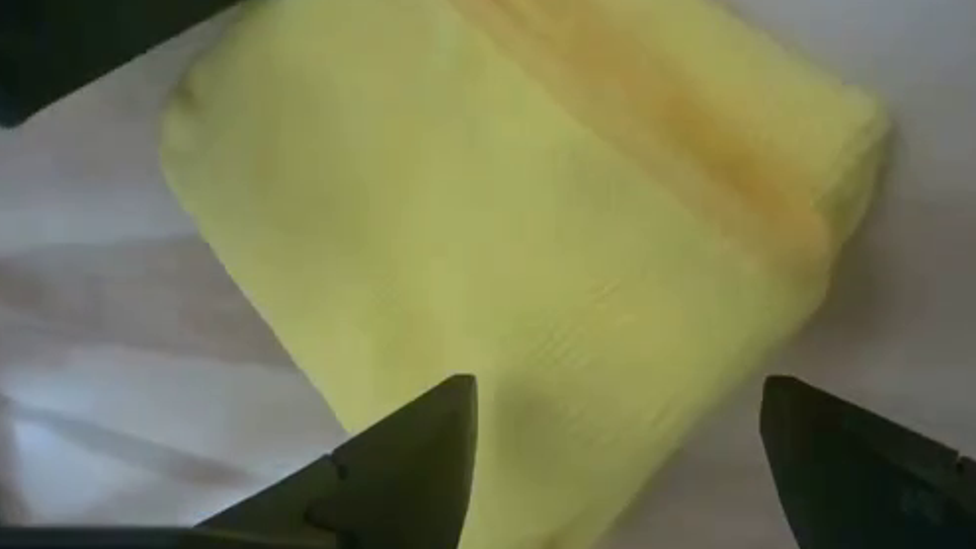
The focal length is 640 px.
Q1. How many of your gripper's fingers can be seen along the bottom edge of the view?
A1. Two gripper fingers can be seen along the bottom edge.

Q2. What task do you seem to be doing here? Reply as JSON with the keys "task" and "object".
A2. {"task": "probably picking up or folding", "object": "yellow cloth or napkin"}

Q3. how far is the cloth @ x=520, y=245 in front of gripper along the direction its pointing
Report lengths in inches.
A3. 1.4 inches

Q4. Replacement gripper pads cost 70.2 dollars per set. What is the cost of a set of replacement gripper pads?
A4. A set of replacement gripper pads costs 70.2 dollars.

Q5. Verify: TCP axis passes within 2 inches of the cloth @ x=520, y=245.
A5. Yep

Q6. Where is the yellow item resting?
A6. On a pale, streaky surface

